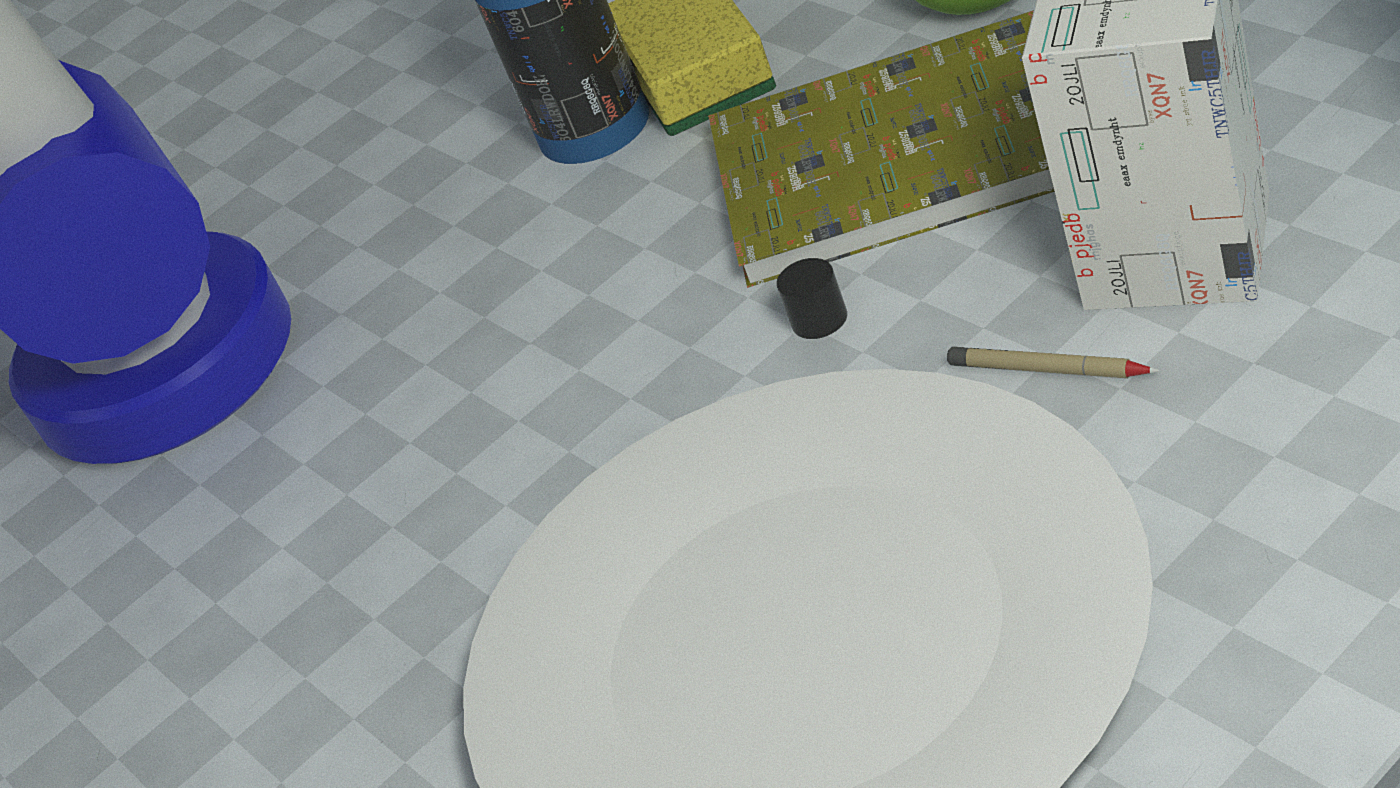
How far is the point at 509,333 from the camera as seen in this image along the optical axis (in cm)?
98.5

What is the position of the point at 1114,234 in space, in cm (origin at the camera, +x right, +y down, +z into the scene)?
(16.4, -6.3, 84.5)

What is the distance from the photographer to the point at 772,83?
3.481ft

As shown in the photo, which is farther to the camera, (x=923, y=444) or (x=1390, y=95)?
(x=1390, y=95)

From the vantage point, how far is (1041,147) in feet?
3.09

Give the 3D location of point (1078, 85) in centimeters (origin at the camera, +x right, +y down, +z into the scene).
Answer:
(14.1, -11.5, 79.9)

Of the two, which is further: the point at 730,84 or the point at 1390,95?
the point at 730,84

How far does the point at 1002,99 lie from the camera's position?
977mm

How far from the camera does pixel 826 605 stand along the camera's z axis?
0.80 meters

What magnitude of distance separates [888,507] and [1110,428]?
91 millimetres

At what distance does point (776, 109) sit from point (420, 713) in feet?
1.18

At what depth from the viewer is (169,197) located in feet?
3.09

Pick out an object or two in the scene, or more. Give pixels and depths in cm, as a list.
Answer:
- sponge (692, 57): 104.7 cm
- box (1151, 148): 81.1 cm

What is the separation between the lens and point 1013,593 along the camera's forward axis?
773 millimetres

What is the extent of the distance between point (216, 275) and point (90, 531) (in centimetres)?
14.0

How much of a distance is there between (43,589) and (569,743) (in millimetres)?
302

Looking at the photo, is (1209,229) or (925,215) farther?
(925,215)

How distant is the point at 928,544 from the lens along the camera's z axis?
805 millimetres
